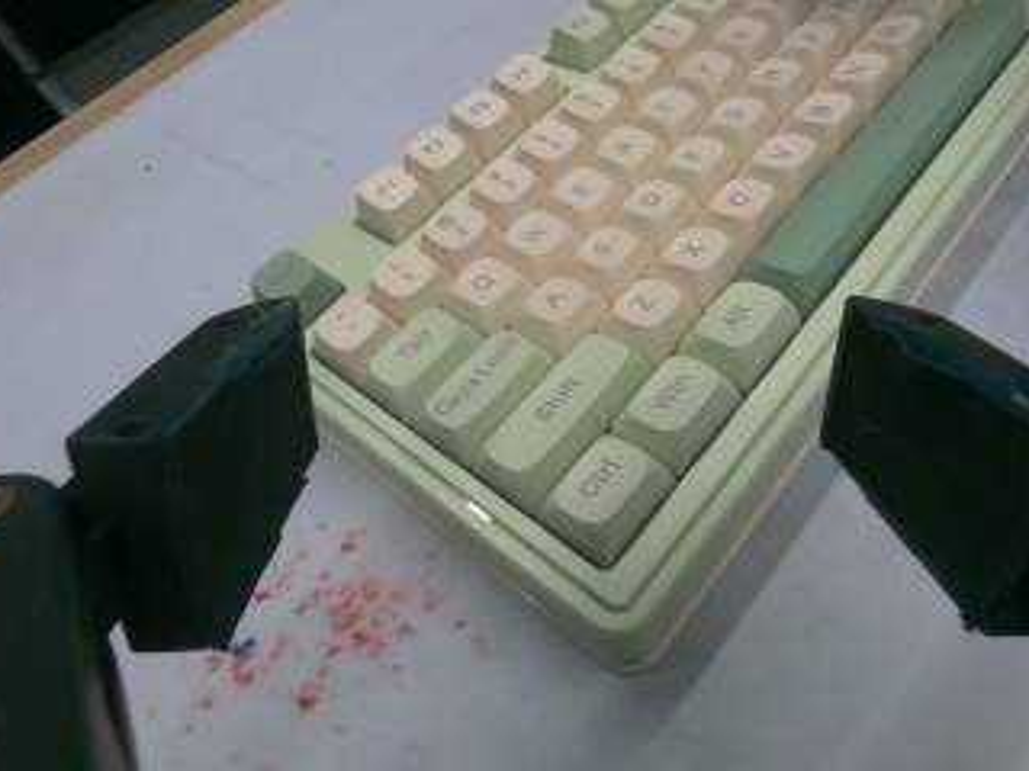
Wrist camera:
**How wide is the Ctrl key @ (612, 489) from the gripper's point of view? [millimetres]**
17 mm

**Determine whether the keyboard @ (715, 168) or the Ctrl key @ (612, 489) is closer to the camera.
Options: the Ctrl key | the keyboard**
the Ctrl key

